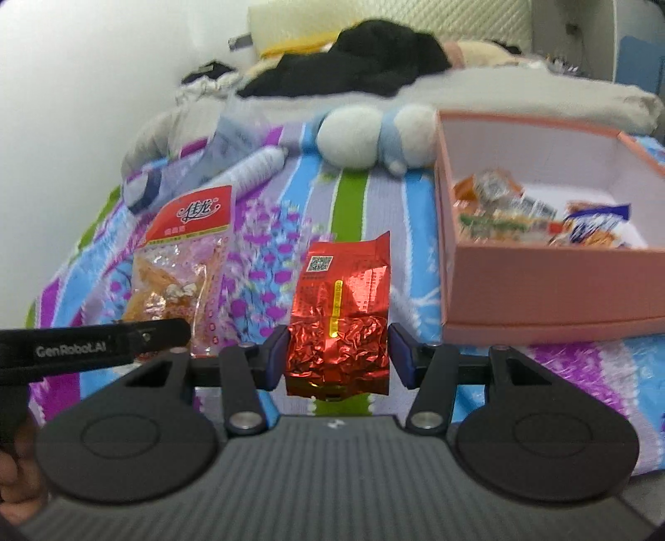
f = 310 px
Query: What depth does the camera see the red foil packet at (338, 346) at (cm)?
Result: 13.0 cm
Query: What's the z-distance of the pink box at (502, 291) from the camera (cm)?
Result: 20.6 cm
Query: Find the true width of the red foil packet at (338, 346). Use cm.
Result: 4.4 cm
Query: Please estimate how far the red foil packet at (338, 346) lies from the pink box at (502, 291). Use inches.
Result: 5.7 in
